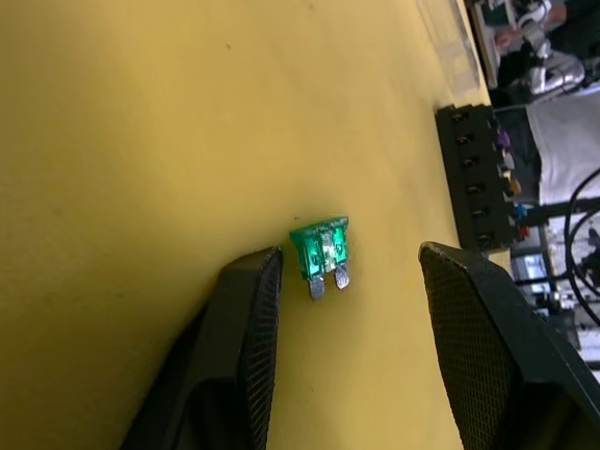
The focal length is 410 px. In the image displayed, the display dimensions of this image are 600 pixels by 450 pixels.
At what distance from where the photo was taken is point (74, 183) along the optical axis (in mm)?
66

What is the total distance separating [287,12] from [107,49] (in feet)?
0.229

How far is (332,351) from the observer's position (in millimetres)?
108

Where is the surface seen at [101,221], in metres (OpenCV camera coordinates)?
(-0.032, -0.001, 0.068)

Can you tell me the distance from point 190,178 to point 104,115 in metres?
0.019

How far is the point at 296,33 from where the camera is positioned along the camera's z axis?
0.130 m

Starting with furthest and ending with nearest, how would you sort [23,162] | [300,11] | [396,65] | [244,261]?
[396,65], [300,11], [244,261], [23,162]

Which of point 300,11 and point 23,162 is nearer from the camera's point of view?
point 23,162

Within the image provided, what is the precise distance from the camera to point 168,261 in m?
0.076

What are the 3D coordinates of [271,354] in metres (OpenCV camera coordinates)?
(-0.005, 0.024, 0.076)

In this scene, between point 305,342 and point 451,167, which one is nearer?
point 305,342

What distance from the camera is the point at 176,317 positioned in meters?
0.075

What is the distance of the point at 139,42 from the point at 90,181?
0.101ft

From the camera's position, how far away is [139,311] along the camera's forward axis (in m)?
0.070

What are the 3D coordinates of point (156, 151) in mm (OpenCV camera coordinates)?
(-27, -14, 79)

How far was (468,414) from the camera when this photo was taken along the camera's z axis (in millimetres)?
71

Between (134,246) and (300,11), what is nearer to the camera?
(134,246)

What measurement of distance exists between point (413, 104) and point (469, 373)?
21.1cm

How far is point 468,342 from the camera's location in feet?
0.232

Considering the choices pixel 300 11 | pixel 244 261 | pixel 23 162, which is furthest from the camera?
pixel 300 11

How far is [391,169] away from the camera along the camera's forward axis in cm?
17.9

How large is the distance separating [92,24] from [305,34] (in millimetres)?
77

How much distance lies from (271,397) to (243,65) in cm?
7.7
